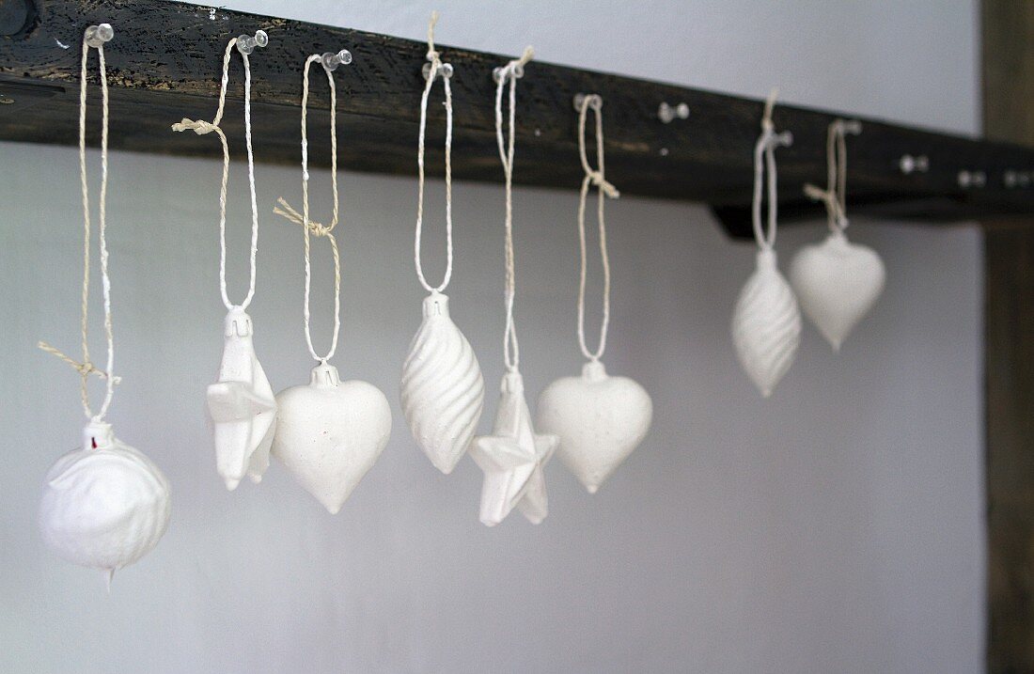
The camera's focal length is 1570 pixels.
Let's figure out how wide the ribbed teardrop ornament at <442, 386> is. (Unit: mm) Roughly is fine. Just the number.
34
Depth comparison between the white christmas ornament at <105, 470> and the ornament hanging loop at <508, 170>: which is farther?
ornament hanging loop
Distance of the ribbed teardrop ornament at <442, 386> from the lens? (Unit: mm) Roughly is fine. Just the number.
650
